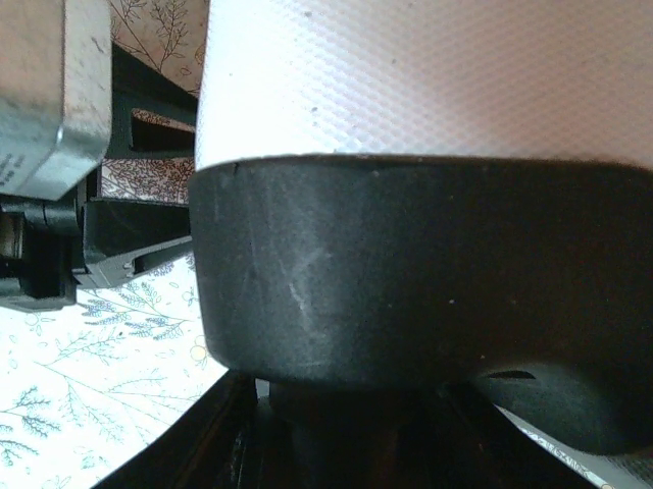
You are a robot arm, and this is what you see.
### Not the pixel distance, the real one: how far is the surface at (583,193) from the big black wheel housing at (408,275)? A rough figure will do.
3 cm

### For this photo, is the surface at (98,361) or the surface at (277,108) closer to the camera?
the surface at (277,108)

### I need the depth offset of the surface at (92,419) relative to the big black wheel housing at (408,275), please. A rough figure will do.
19 cm

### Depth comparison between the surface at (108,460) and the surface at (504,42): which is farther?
the surface at (108,460)

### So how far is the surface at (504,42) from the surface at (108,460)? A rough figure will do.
30 cm

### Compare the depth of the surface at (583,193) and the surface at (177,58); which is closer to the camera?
the surface at (583,193)

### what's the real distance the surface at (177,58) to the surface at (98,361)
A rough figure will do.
20 cm

